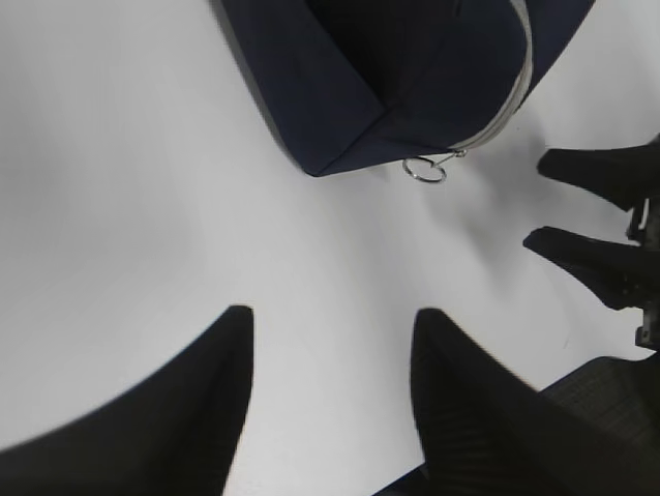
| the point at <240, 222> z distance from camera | 36 cm. |
